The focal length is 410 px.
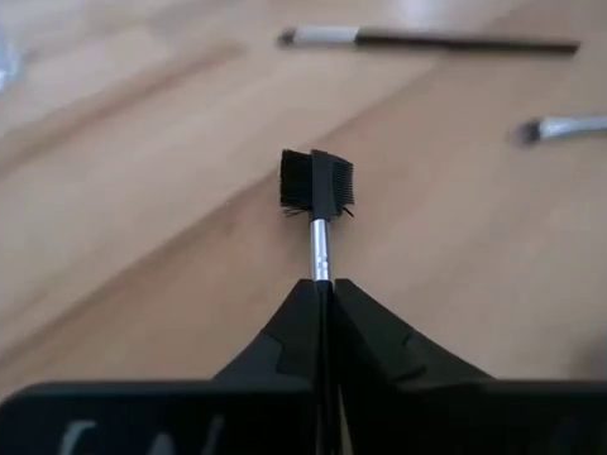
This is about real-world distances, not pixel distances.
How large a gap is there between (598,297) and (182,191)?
0.441 feet

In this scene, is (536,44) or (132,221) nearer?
(132,221)

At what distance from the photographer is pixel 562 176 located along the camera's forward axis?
0.495ft

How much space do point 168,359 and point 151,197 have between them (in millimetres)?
59

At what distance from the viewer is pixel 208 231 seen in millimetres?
132

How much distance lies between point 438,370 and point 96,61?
0.20m

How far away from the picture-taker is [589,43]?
0.21 meters

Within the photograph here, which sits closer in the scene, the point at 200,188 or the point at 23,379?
the point at 23,379

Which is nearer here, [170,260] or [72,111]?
[170,260]

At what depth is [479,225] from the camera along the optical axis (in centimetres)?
13.6

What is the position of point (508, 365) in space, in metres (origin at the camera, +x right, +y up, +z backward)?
(0.054, -0.037, -0.109)

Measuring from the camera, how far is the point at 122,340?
0.360ft

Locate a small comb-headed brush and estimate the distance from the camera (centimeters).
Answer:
[318, 183], 13.1 centimeters

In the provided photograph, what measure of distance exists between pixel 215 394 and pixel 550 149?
0.549ft

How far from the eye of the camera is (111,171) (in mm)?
147

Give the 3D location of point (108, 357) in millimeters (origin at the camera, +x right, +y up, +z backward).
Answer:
(-52, -35, -107)

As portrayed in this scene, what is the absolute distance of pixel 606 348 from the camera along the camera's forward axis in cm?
11.2

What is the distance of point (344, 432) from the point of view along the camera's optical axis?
9.4 cm
